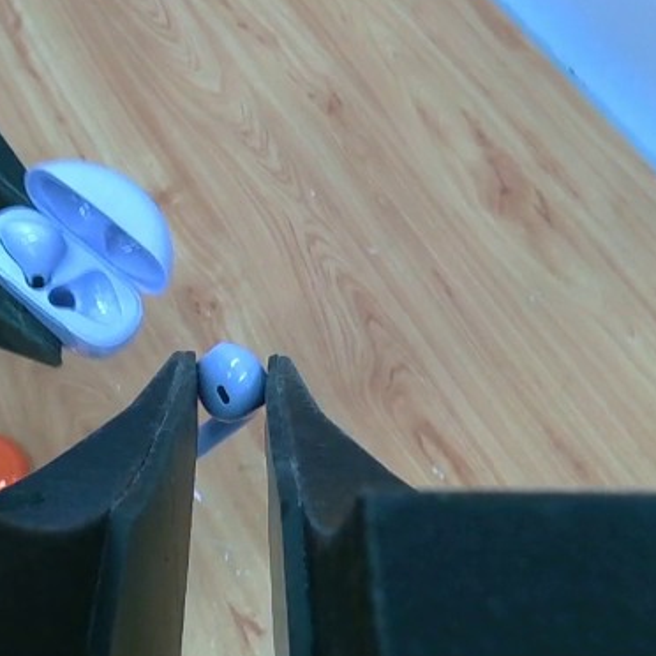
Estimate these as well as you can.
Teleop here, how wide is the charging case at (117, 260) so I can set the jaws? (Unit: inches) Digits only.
1.7

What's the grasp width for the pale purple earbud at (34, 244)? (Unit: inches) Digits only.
0.6

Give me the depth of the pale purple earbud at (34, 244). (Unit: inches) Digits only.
7.1

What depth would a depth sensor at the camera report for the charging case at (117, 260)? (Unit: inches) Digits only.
7.4

